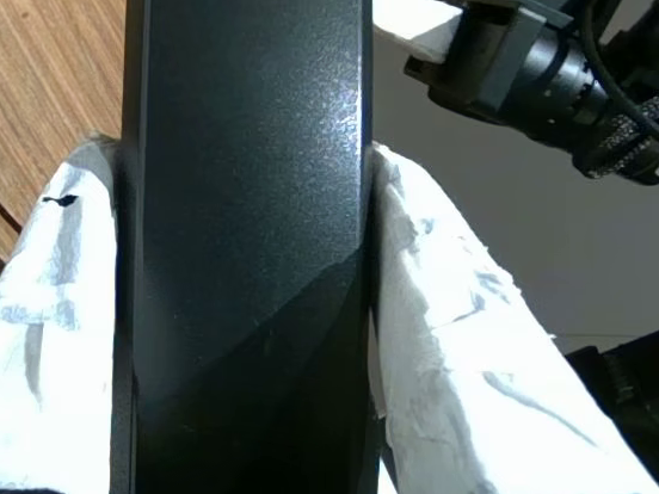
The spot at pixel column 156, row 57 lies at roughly 4 inches from the camera.
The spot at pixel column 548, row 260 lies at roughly 42 inches from the camera.
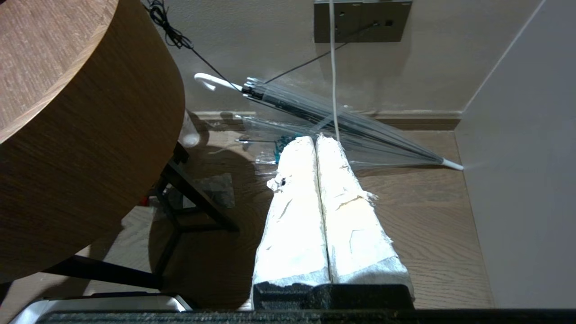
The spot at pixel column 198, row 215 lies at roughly 31 inches from the camera.
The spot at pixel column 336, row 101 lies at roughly 31 inches from the camera.
